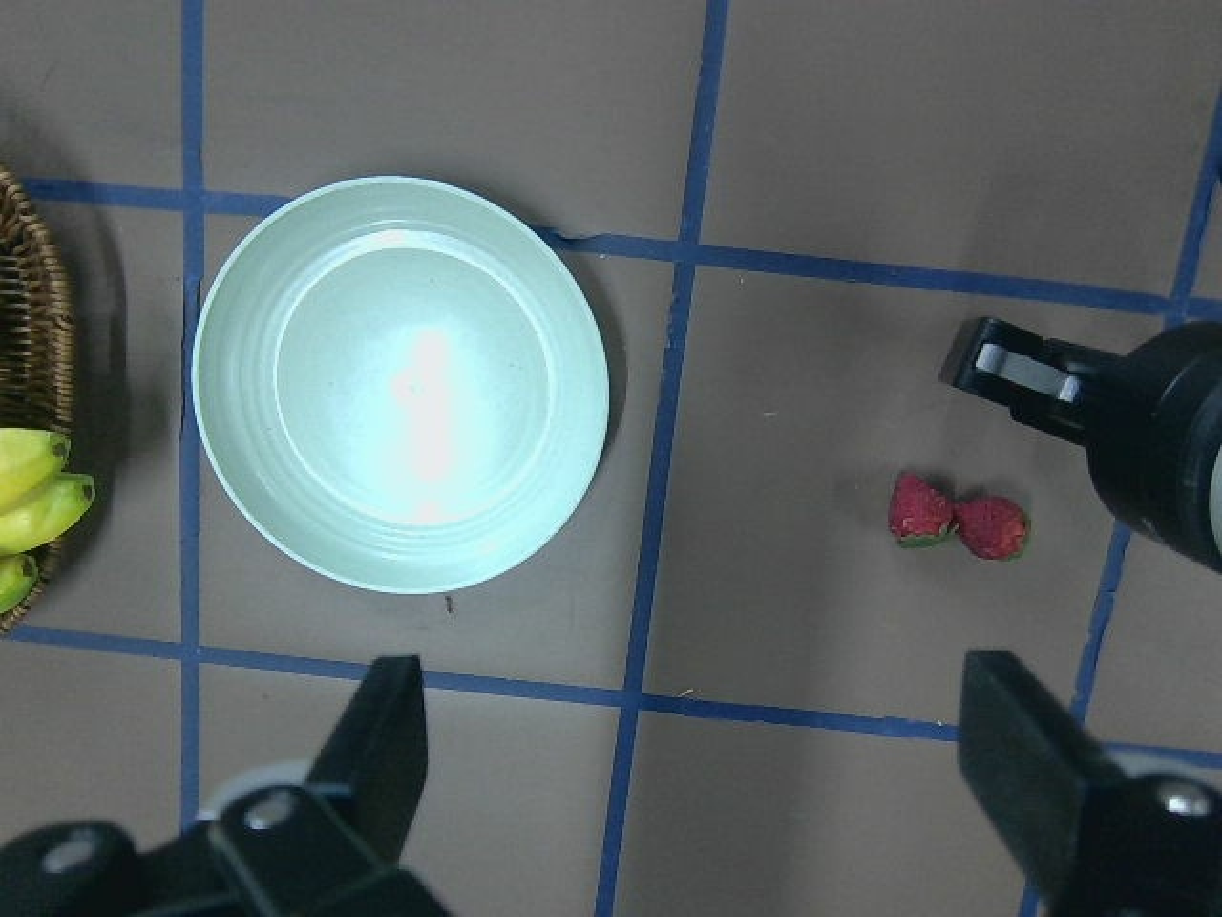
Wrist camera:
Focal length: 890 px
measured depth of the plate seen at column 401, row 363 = 43.9 cm
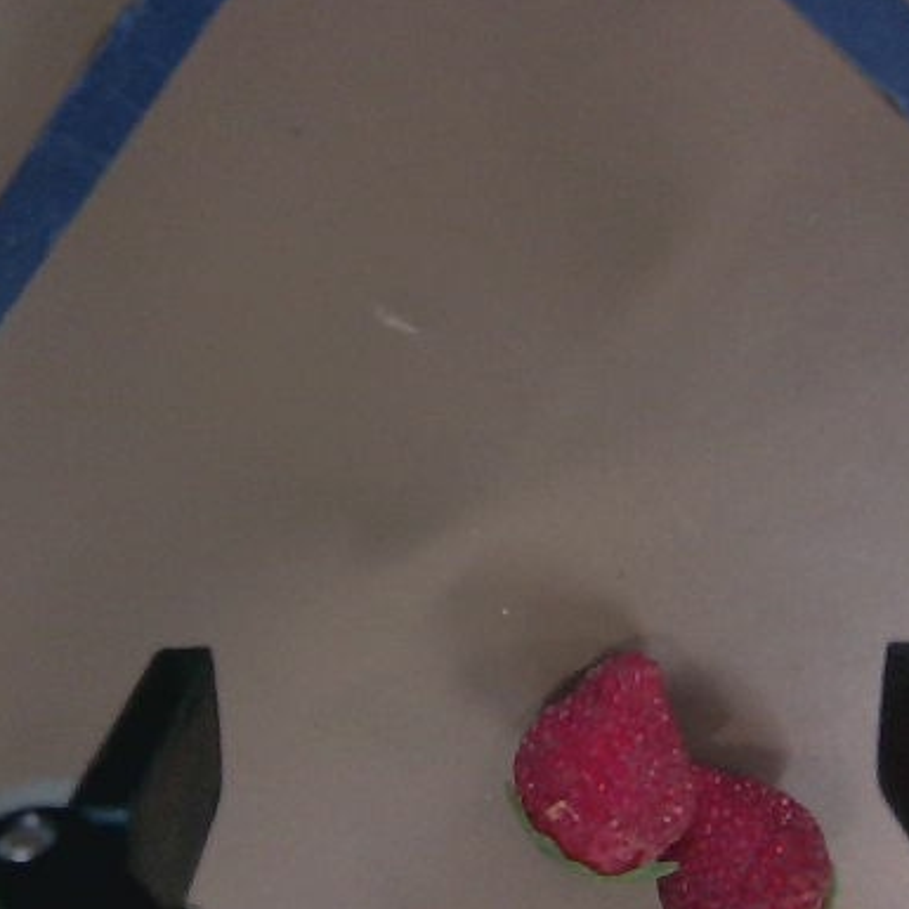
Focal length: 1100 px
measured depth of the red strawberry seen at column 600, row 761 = 18.2 cm
